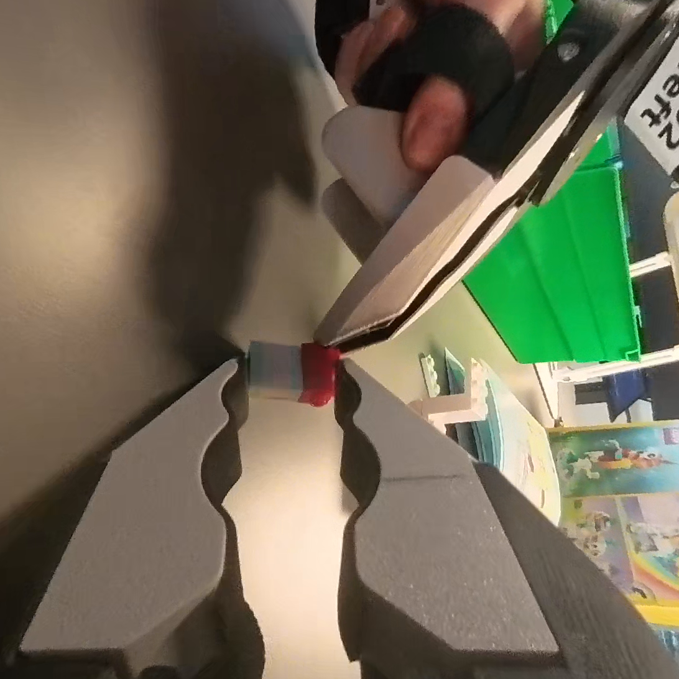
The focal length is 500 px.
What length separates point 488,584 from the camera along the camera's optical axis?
70 mm

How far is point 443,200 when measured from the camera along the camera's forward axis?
0.150 meters

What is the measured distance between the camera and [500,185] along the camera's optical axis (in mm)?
155

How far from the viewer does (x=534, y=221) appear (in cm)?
32.0

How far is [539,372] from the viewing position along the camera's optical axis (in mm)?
614

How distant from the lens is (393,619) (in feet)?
0.209

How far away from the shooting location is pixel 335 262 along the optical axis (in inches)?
8.83

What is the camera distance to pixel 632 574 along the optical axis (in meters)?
0.446

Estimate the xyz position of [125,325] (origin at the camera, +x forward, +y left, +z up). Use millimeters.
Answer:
(121, 54, 2)

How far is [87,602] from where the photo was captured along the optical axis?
0.062 metres

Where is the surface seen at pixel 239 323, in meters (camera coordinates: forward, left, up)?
(0.160, 0.033, 0.004)

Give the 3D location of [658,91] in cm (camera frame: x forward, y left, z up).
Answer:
(21.0, -11.4, 8.7)
